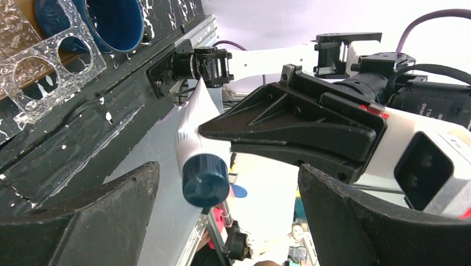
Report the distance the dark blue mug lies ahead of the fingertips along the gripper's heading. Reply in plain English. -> That'd be 9.8 in.
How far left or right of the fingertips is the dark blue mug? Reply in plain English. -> I'd say 6.3 in left.
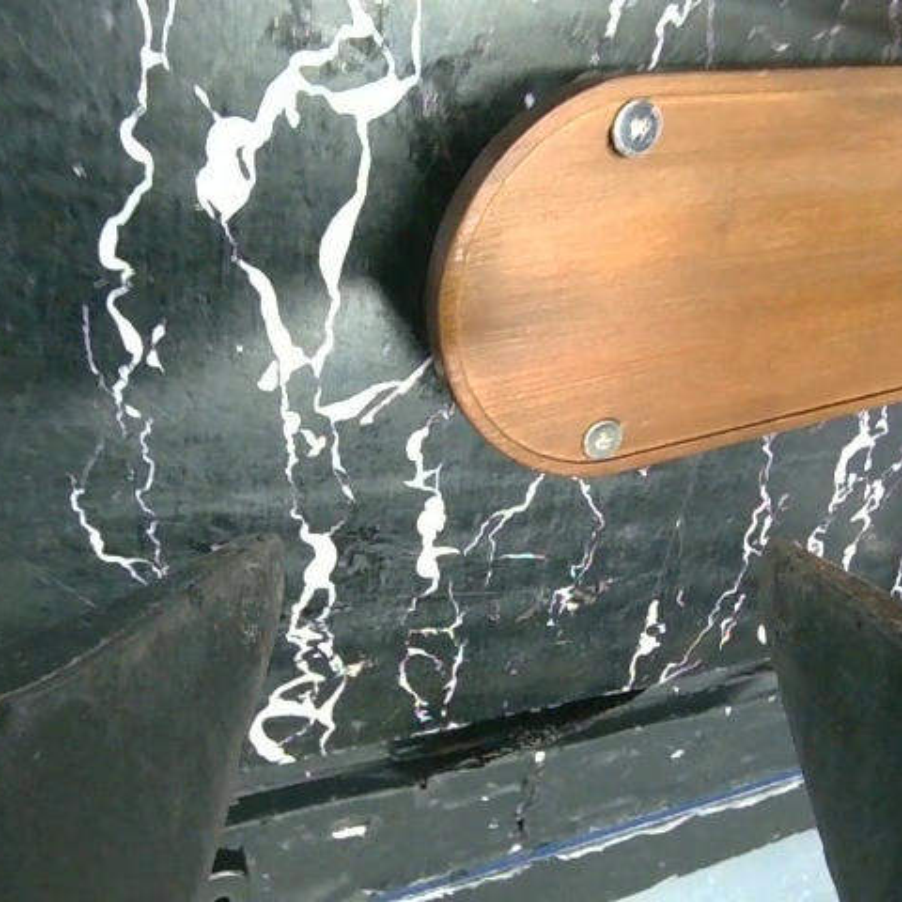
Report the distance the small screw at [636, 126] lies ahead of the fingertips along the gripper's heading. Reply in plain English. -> That'd be 3.4 in.
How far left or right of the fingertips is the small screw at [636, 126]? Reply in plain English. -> I'd say 1.0 in right.
